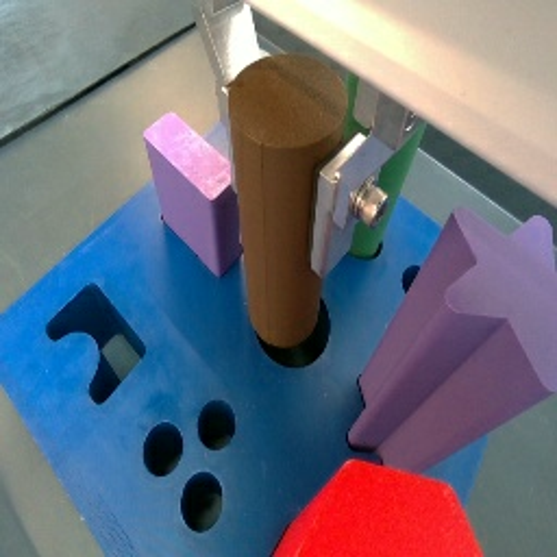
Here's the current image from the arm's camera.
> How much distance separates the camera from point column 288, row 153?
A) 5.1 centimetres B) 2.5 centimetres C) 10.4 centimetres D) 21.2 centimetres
C)
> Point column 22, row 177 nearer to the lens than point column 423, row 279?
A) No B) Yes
A)
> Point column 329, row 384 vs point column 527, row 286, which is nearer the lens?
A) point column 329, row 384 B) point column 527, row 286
B)
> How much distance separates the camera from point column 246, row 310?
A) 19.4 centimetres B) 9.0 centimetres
A)
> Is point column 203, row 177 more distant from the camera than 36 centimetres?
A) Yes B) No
B)
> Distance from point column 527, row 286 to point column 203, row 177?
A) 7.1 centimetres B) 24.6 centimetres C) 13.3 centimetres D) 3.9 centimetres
C)
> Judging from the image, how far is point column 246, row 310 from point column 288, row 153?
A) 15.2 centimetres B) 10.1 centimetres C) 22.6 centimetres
B)
